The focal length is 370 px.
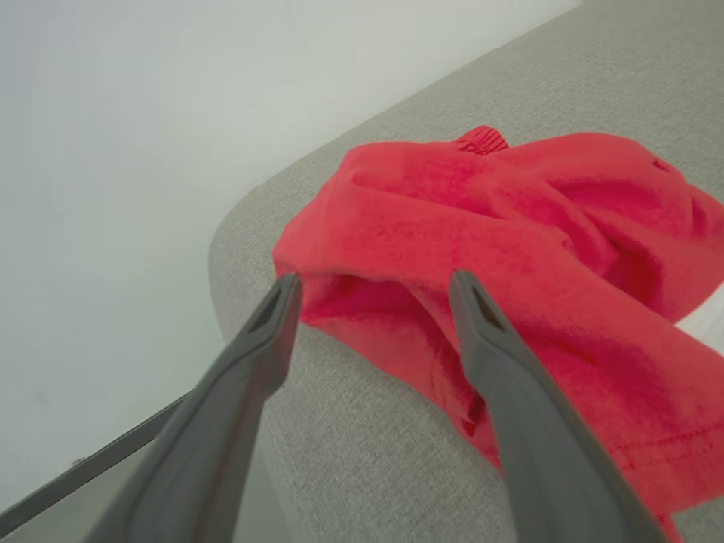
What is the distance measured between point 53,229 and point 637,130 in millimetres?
541

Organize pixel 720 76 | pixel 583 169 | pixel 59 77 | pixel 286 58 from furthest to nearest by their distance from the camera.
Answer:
pixel 286 58 → pixel 59 77 → pixel 720 76 → pixel 583 169

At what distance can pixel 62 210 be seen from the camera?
38.2 centimetres

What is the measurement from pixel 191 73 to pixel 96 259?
0.246 meters

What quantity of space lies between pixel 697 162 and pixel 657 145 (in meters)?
0.025

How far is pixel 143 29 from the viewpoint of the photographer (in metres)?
0.317

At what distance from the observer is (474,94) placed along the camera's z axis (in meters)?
0.345

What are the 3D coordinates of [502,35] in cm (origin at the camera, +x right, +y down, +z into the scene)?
(17.9, -30.0, 46.5)

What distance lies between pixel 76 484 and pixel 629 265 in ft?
2.421

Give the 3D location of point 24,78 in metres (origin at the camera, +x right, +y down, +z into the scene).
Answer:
(-0.288, -0.165, 0.298)

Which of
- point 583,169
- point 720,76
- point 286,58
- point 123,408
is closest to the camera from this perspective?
point 583,169

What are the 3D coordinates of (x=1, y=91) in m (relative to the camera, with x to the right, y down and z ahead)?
(-0.307, -0.153, 0.296)

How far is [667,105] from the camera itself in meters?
0.254

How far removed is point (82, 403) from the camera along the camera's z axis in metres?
0.543

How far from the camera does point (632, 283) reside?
15.6 centimetres

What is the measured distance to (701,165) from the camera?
21.2cm

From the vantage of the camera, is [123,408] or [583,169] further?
[123,408]

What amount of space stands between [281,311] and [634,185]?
0.164 metres

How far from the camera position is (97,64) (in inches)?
12.47

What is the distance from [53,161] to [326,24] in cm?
30.8

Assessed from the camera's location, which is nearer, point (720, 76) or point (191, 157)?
point (720, 76)

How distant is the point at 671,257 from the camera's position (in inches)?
5.85

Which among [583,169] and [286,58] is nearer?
[583,169]
